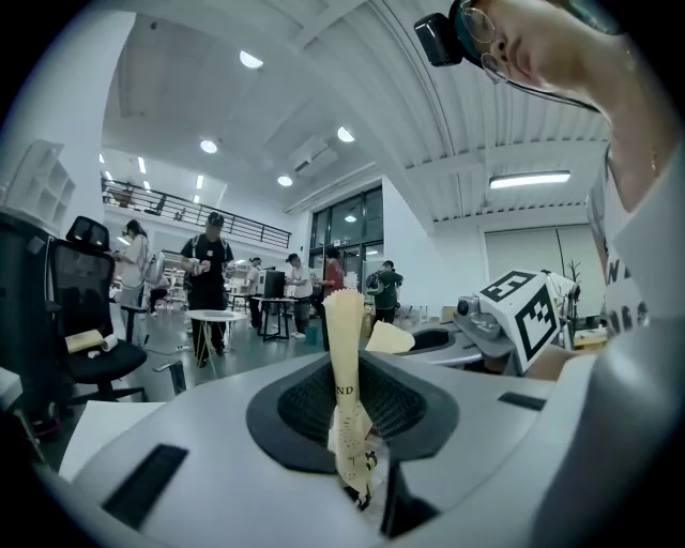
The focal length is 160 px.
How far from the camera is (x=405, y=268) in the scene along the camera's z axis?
370.4 cm

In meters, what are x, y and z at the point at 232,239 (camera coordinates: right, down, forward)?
(-3.949, -1.176, 5.033)

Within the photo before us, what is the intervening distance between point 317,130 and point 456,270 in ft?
16.812

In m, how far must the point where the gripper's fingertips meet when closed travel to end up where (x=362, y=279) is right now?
4.713

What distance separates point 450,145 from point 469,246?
229.0 cm

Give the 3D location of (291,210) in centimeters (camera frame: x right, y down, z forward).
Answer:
(-228.9, -271.9, 664.7)

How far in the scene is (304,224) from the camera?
646.0 cm

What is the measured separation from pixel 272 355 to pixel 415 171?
312.5 cm

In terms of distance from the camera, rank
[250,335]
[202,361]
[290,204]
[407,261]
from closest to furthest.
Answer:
[202,361] < [250,335] < [407,261] < [290,204]

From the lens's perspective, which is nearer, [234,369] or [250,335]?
[234,369]

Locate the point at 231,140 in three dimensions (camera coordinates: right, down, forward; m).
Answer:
(-3.532, -4.151, 3.622)

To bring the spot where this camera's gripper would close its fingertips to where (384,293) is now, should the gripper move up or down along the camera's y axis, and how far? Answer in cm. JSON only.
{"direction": "down", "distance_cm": 35.2}

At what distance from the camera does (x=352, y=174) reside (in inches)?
182.42

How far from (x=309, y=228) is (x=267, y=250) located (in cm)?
194.0

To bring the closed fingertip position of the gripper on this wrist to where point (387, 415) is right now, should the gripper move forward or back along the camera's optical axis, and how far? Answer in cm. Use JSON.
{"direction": "back", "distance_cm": 4.1}

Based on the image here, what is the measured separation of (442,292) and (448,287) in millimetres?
177

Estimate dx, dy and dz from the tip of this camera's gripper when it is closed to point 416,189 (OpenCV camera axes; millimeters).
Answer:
(1096, -1302, 2064)

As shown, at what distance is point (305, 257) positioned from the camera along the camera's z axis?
20.364 feet

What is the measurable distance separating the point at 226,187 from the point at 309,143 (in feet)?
12.760

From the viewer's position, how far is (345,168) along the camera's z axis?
16.215 ft

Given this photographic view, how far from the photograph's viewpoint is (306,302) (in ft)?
9.902

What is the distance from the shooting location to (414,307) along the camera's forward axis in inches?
122.58

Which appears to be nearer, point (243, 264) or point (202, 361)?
point (202, 361)

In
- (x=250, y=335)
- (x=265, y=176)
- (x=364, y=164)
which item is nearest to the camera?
(x=250, y=335)

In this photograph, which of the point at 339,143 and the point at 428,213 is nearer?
the point at 428,213

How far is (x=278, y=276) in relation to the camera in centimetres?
261.9

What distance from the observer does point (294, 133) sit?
3.792 meters
